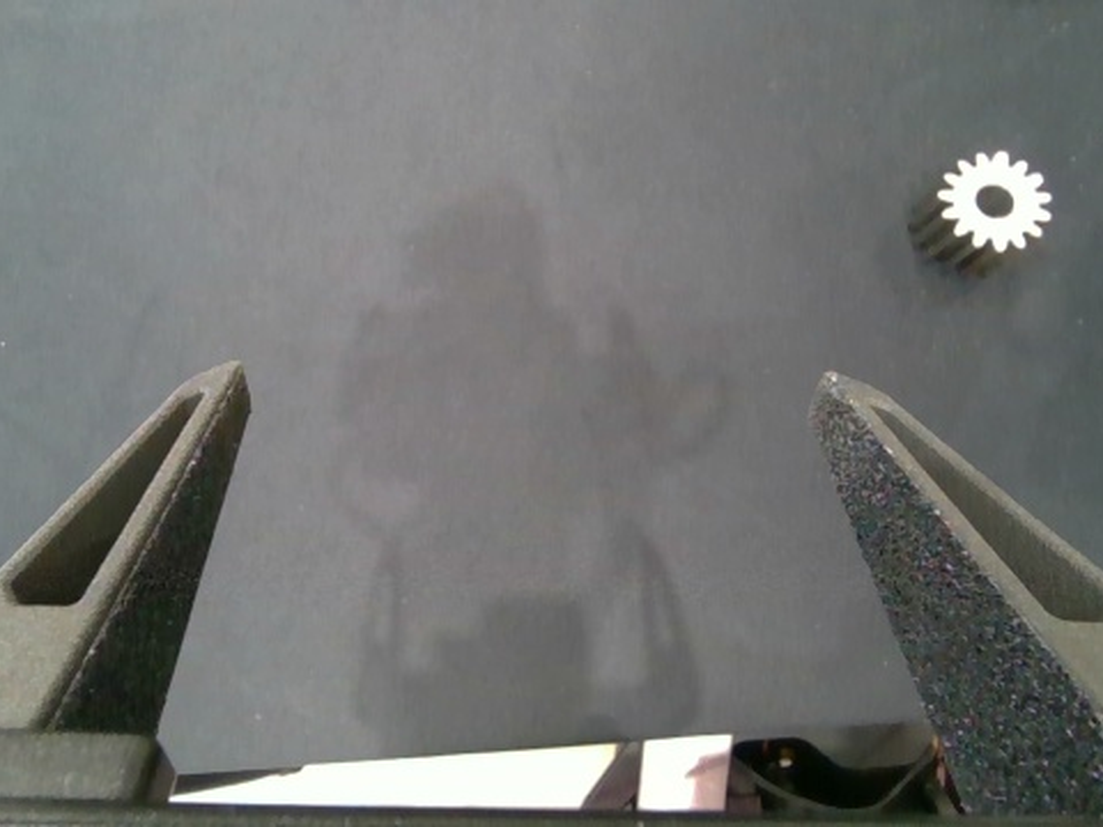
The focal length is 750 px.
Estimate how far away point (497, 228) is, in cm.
33.0
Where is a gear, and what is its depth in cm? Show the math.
Location: (982, 214)
Edge pixels: (946, 184), (1022, 248)
Apparent size = √((1022 − 946)² + (248 − 184)²) = 99 px
Actual size ≈ 3.7 cm
Depth = focal length × actual size ÷ apparent size = 750 × 3.7 ÷ 99 = 28.0 cm
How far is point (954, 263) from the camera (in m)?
0.306
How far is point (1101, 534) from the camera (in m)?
0.288
